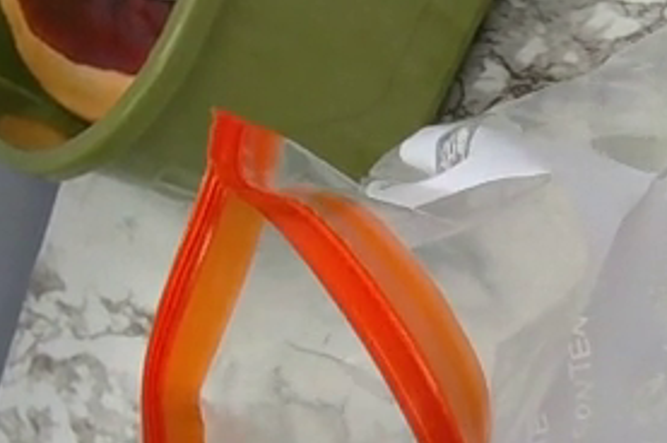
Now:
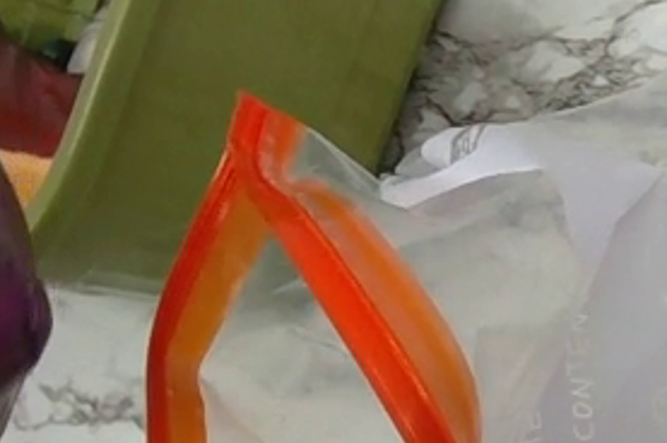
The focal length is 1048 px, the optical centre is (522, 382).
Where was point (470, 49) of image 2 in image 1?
[536, 6]
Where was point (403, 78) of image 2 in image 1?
[470, 29]
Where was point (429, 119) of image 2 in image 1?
[491, 68]
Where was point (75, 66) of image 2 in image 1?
out of view
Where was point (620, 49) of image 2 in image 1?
out of view
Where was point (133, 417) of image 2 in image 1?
hidden
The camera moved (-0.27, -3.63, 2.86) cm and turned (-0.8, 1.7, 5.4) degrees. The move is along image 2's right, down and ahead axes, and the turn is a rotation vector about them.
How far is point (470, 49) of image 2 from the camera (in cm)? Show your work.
In image 1: (536, 6)
Lens distortion: small
Without the rotation = (536, 6) rotated by (0.8, -1.7, -5.4) degrees = (469, -9)
Shift in y = -9 - 49 = -58 px
Pixels from centre = -9 - 382 = -391 px
Depth = (focal length * move down - pixels from centre * move ahead) / shift = (1048 * (-3.63) - (-391) * 2.86) / (-58) = (-3804.24 - (-1118.26)) / (-58) = -2685.98 / (-58) = 46.3 cm
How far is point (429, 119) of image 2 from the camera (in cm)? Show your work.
In image 1: (491, 68)
Lens distortion: small
Without the rotation = (491, 68) rotated by (0.8, -1.7, -5.4) degrees = (429, 57)
Shift in y = 57 - 119 = -62 px
Pixels from centre = 57 - 382 = -325 px
Depth = (focal length * move down - pixels from centre * move ahead) / shift = (1048 * (-3.63) - (-325) * 2.86) / (-62) = (-3804.24 - (-929.5)) / (-62) = -2874.74 / (-62) = 46.4 cm
